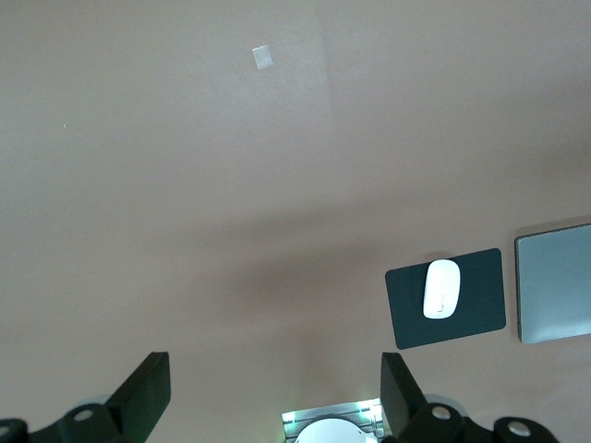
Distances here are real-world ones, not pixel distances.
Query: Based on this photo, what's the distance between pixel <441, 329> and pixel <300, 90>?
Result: 49.0 cm
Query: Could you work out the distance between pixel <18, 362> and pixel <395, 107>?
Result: 81.1 cm
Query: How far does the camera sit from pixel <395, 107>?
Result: 55.8 cm
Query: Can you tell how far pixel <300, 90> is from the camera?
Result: 55.0 cm
